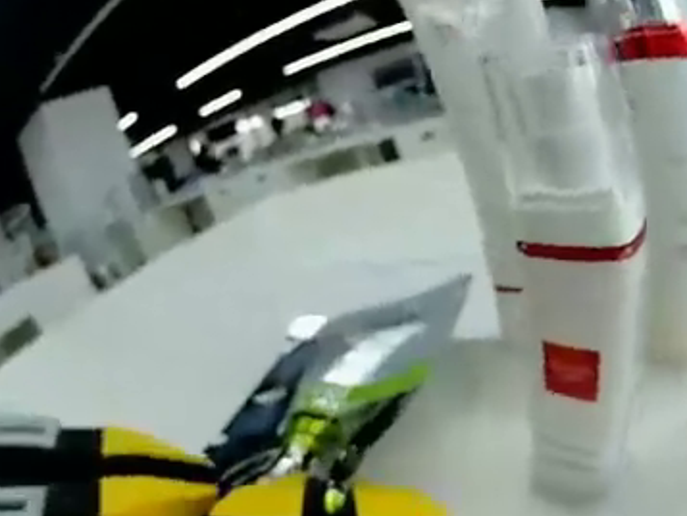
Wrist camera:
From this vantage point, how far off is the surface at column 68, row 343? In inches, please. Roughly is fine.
18 inches

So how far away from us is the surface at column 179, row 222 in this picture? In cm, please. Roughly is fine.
357 centimetres

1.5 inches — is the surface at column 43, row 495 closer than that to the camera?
no

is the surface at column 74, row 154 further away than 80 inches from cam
yes

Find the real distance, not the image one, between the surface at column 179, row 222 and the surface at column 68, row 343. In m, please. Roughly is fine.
3.36 metres

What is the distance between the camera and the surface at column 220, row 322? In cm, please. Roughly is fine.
35 centimetres

